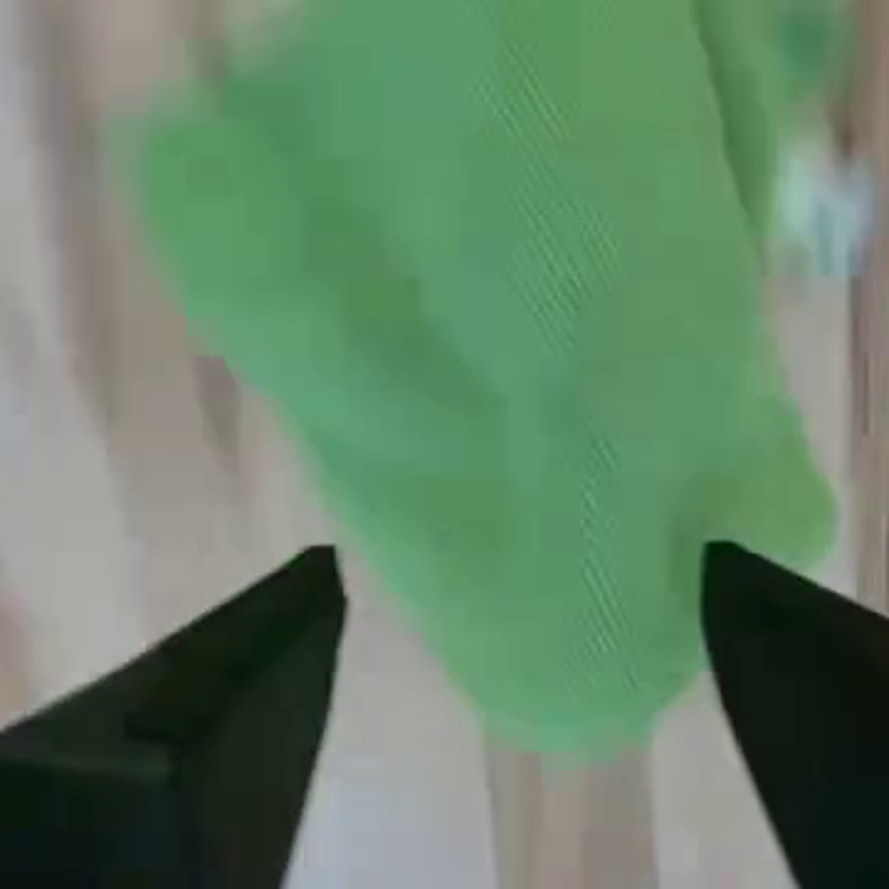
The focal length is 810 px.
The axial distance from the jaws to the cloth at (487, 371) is 28 millimetres.
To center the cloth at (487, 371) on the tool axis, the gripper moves 7 millimetres left and 22 millimetres up.
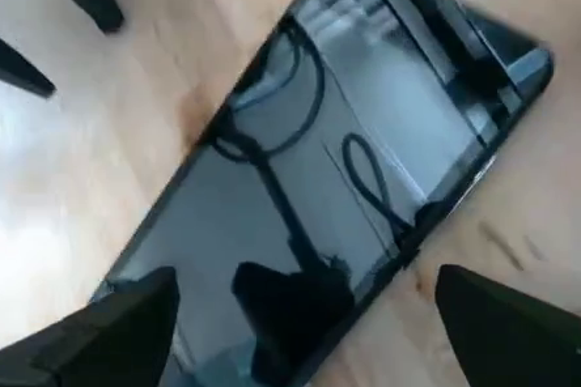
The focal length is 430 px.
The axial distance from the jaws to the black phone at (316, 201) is 17 millimetres.
